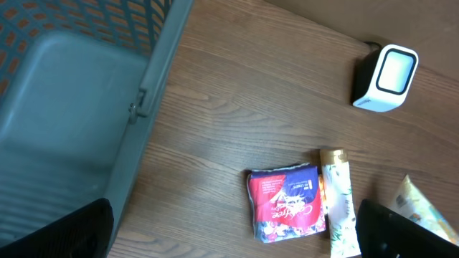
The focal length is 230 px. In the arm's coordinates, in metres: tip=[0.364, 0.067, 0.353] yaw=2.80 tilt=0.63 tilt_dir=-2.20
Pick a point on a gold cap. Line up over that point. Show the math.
Gold cap: pixel (333, 156)
Where the gripper would land: (191, 174)
Error right in the image: about 0.262 m
Error up in the image: about 0.035 m
Image right, in the arm's axes = (cos(yaw), sin(yaw)) = (cos(2.80), sin(2.80)) = (-0.942, 0.335)
Image up, in the arm's axes = (-sin(yaw), cos(yaw)) = (-0.335, -0.942)
Move = error right * image right + error up * image up = 0.262 * (-0.942, 0.335) + 0.035 * (-0.335, -0.942) = (-0.259, 0.055) m
Goal = tip + move = (0.364, 0.067) + (-0.259, 0.055) = (0.105, 0.122) m
Distance to move = sqrt((-0.259)^2 + 0.055^2) = 0.265 m
Lined up before moving (within 0.02 m)? 0.265 >= 0.02, so no
